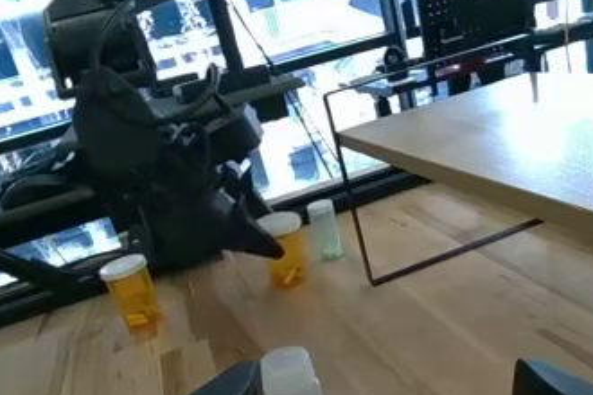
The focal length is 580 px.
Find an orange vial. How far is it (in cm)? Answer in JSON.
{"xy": [124, 273], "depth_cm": 55.3}
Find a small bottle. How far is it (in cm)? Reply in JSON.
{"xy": [320, 210], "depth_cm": 61.0}
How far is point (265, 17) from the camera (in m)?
2.95
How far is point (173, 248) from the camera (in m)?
0.69
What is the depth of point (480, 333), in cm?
43.0
